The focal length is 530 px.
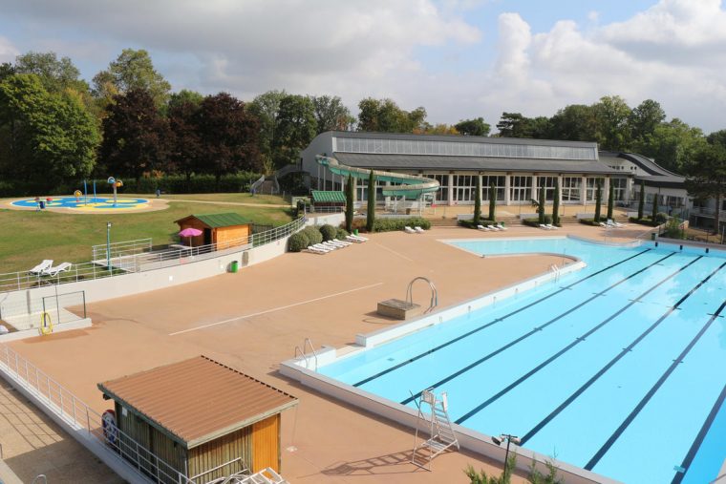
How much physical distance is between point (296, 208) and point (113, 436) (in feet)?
102

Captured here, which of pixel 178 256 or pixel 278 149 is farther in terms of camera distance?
pixel 278 149

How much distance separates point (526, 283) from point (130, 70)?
5956 cm

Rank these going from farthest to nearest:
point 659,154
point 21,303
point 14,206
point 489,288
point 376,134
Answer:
point 659,154, point 376,134, point 14,206, point 489,288, point 21,303

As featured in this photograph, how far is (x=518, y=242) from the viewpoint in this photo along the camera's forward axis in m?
39.4

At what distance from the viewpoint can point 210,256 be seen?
84.9ft

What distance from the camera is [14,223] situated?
93.5ft

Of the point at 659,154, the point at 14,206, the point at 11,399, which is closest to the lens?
the point at 11,399

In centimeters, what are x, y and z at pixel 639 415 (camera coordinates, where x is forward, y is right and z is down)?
(1333, 701, 441)

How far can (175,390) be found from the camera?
30.4ft

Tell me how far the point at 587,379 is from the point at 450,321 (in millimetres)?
5721

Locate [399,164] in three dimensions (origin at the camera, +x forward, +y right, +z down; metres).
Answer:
(47.12, 3.30, -6.93)

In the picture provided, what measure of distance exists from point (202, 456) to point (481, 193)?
155ft

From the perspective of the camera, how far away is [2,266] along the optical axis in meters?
22.0

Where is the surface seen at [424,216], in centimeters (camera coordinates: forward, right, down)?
(4441, 520, -218)

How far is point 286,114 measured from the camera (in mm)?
71250

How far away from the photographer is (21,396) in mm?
12039

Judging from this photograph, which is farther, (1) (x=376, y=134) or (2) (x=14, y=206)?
(1) (x=376, y=134)

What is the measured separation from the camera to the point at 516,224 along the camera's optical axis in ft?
150

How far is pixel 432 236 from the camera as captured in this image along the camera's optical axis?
38.1 metres

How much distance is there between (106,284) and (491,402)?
15382 mm

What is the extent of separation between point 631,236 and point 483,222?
471 inches

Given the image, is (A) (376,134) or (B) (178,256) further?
(A) (376,134)
